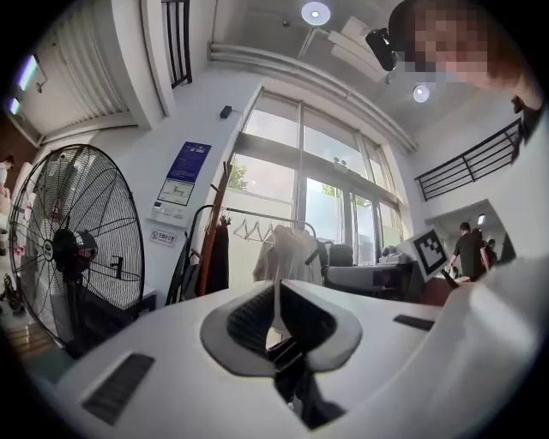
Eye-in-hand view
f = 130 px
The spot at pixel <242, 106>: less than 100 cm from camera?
no
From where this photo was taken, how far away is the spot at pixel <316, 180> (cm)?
It's 183.5 cm away.
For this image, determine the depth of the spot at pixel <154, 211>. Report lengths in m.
0.839 m, roughly.
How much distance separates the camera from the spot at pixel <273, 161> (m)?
Close to 1.735 m.
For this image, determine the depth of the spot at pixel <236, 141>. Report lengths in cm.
Roughly 153.2 cm from the viewpoint.
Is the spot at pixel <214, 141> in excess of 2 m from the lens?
no
